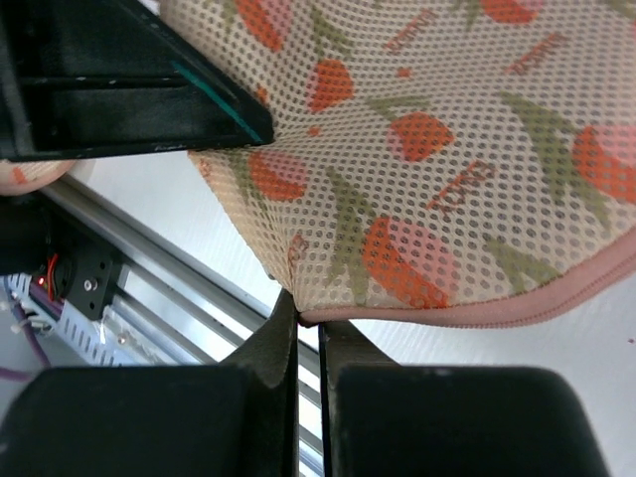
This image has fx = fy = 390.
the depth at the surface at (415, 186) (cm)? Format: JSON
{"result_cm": 10.9}

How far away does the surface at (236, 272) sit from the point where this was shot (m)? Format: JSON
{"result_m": 0.276}

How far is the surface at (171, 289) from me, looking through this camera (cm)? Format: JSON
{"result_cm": 30.5}

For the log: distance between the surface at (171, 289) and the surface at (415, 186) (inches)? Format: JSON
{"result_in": 9.7}

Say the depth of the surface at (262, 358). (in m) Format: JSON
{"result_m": 0.081}

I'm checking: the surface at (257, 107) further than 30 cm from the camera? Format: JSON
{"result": false}

